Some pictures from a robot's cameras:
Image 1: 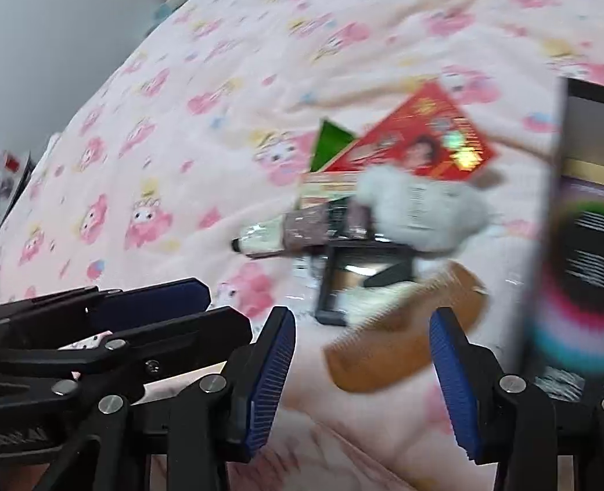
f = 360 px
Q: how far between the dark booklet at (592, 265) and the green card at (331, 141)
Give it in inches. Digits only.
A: 10
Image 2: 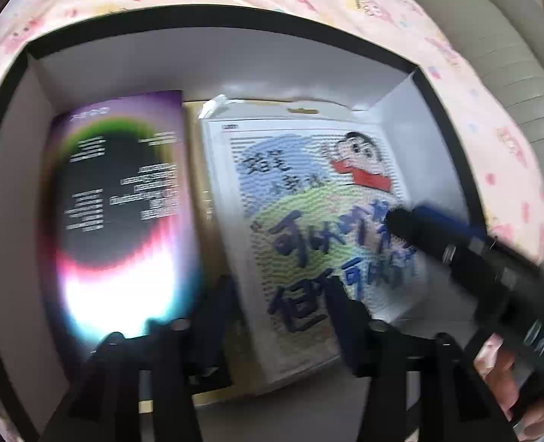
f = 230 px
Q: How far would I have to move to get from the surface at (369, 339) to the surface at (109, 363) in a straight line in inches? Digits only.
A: 4
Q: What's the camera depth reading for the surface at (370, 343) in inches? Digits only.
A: 3
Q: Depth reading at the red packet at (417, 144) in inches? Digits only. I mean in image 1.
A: 11
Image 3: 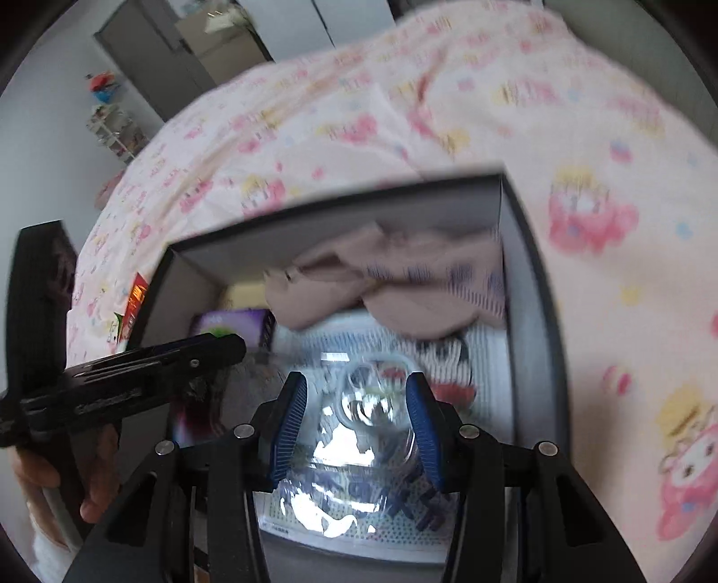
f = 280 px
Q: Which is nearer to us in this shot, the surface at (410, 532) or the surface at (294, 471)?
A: surface at (410, 532)
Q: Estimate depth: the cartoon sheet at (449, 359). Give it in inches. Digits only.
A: 6
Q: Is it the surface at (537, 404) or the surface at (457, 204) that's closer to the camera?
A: surface at (537, 404)
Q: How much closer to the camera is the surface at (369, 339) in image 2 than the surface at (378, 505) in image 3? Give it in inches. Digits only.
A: 2
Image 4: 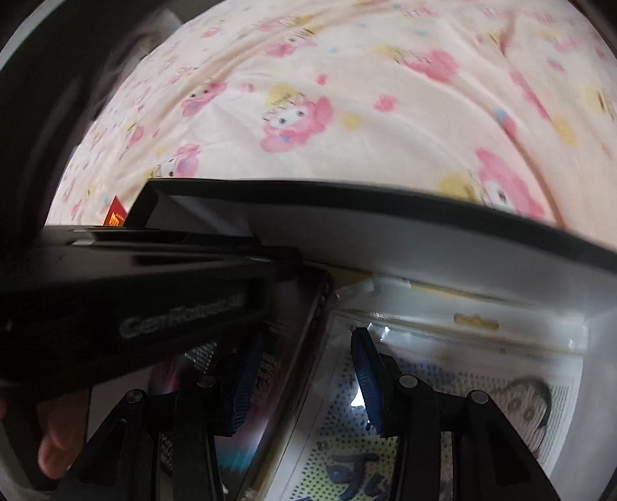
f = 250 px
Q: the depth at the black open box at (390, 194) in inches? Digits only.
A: 3
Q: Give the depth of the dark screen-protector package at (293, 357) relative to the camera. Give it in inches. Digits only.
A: 5
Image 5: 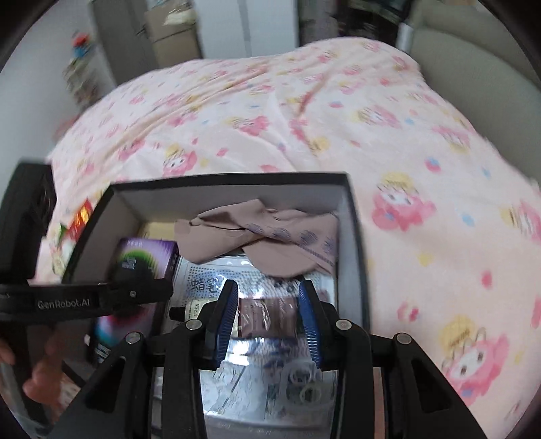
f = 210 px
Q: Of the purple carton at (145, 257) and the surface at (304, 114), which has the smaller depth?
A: purple carton at (145, 257)
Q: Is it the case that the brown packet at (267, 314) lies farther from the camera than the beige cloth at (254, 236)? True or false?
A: False
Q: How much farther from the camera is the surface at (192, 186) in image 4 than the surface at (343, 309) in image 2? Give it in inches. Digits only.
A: 1
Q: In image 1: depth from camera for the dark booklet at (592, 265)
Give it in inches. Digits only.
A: 7
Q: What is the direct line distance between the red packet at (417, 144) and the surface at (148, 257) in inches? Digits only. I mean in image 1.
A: 12
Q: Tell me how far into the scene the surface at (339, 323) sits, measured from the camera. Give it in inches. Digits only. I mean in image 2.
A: 3
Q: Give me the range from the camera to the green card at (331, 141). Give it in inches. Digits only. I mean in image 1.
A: 13
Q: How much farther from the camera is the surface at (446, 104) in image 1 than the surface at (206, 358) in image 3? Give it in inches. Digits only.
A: 5
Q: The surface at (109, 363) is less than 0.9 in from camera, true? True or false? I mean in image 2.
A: False
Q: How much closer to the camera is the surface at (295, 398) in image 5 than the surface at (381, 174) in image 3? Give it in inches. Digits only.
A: 6
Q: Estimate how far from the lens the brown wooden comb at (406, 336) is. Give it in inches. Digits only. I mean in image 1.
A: 10
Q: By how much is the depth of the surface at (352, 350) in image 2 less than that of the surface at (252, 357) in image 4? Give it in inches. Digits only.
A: 1
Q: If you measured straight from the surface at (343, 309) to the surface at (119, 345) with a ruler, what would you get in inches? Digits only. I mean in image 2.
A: 4
